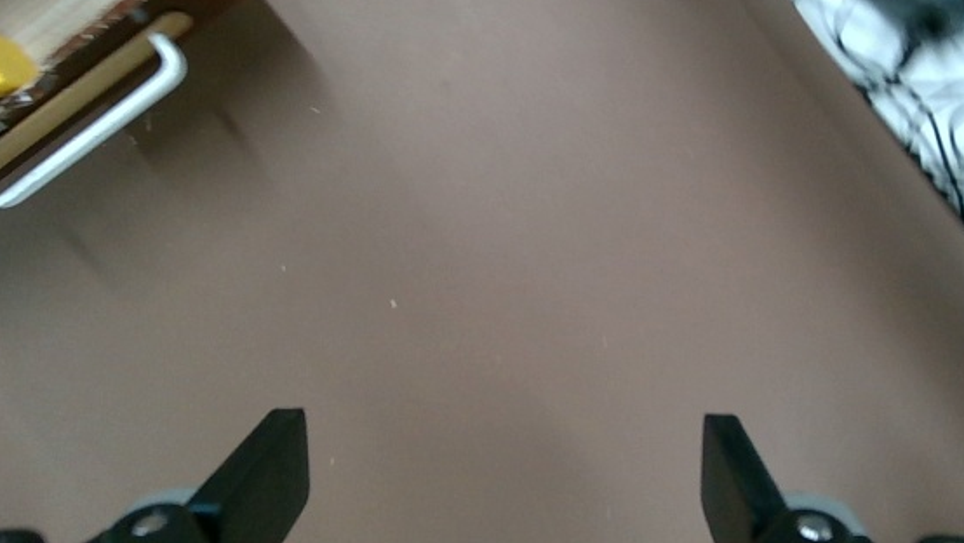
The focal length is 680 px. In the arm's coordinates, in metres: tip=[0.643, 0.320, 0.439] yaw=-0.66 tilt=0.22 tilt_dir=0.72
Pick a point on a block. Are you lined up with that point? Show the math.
Block: pixel (11, 65)
Where the gripper would land: (519, 301)
Gap right in the picture ≈ -0.317 m
Gap up in the picture ≈ 0.165 m
Picture right, in the arm's axes = (cos(yaw), sin(yaw)) = (cos(-0.66), sin(-0.66)) = (0.790, -0.613)
Picture up, in the arm's axes = (-sin(yaw), cos(yaw)) = (0.613, 0.790)
Move = gap right * picture right + gap up * picture up = -0.317 * (0.790, -0.613) + 0.165 * (0.613, 0.790) = (-0.149, 0.325) m
New position = tip + move = (0.643, 0.320) + (-0.149, 0.325) = (0.494, 0.645) m
Length of the move = sqrt((-0.149)^2 + 0.325^2) = 0.358 m
Lined up (within 0.02 m)? 0.358 >= 0.02, so no
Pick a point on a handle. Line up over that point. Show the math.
Handle: pixel (89, 133)
Where the gripper would land: (519, 301)
Gap right in the picture ≈ -0.271 m
Gap up in the picture ≈ 0.123 m
Picture right, in the arm's axes = (cos(yaw), sin(yaw)) = (cos(-0.66), sin(-0.66)) = (0.790, -0.613)
Picture up, in the arm's axes = (-sin(yaw), cos(yaw)) = (0.613, 0.790)
Move = gap right * picture right + gap up * picture up = -0.271 * (0.790, -0.613) + 0.123 * (0.613, 0.790) = (-0.139, 0.263) m
New position = tip + move = (0.643, 0.320) + (-0.139, 0.263) = (0.504, 0.583) m
Length of the move = sqrt((-0.139)^2 + 0.263^2) = 0.297 m
Already lined up (within 0.02 m)? 0.297 >= 0.02, so no
